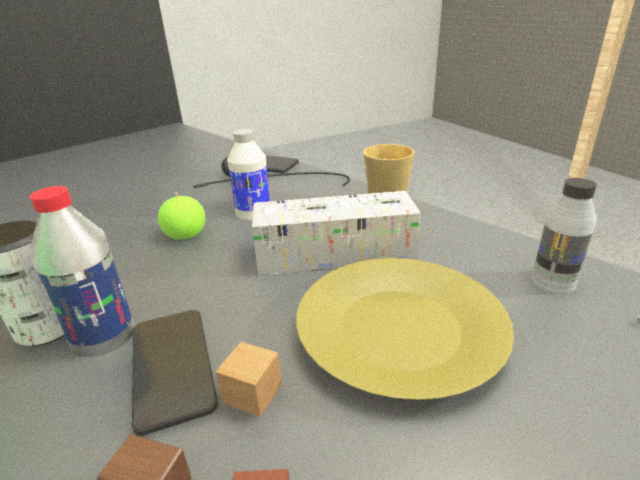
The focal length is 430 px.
Relative to the camera, the can located at (24, 289) sits at a depth of 424 millimetres.
Relative to the camera, the block located at (249, 378) sits at a depth of 357 millimetres.
Relative to the camera, the cup located at (388, 169) sits at a depth of 649 millimetres.
Relative to the camera, the plate located at (405, 328) sits at a depth of 454 millimetres.
Relative to the camera, pixel (469, 279) sits at a depth of 496 millimetres.
Relative to the camera, pixel (320, 268) sits at a depth of 562 millimetres.
The z-distance from the camera to pixel (407, 204) is 558 millimetres.
In this image, the depth of pixel (347, 435) is roughly 351 millimetres.
